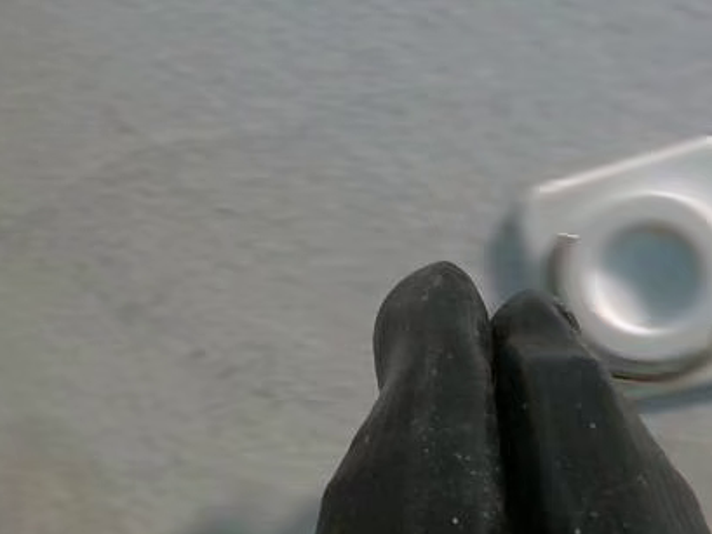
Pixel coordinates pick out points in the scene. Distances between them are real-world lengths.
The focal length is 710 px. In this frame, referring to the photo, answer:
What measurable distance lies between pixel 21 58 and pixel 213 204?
0.064 meters

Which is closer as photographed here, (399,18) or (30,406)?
(399,18)

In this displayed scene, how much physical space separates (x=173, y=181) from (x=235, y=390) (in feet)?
0.165

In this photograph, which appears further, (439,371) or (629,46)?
(629,46)

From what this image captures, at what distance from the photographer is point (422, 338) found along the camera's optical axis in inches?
3.11

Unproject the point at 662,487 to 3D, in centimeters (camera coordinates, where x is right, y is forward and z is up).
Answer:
(2.7, 5.9, -2.0)

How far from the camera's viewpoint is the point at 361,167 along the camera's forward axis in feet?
0.492

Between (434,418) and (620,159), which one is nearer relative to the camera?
(434,418)

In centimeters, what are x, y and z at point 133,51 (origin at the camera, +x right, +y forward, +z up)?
(-5.1, 17.2, 4.9)

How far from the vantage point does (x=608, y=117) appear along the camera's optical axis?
0.127m

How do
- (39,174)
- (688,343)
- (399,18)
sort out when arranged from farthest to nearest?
(39,174)
(399,18)
(688,343)

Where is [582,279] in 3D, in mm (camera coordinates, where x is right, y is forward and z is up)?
(41, 124, -2)

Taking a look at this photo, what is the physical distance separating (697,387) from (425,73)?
0.261 ft

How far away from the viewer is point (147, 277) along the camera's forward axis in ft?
0.569

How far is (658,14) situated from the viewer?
0.408ft

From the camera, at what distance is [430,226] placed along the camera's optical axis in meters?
0.143

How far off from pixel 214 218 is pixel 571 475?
12.2cm

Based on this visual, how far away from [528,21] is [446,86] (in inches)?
0.77

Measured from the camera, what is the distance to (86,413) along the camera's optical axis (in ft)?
0.591

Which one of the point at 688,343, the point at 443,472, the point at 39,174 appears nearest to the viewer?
the point at 443,472

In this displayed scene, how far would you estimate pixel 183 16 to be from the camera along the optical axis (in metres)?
0.166

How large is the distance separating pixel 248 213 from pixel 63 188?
0.051m

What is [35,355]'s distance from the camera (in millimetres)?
185
